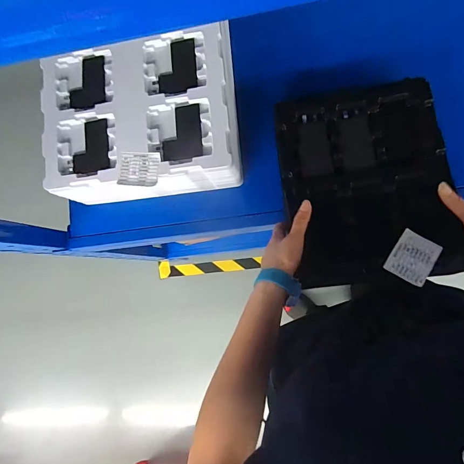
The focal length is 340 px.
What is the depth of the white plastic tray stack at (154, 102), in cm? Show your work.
Edge pixels: (41, 112), (236, 112)
True size ≈ 29.6 cm
Apparent size = 236 - 41 = 195 px
Distance from the camera = focal length · true size / apparent size = 340 · 29.6 / 195 = 51.6 cm
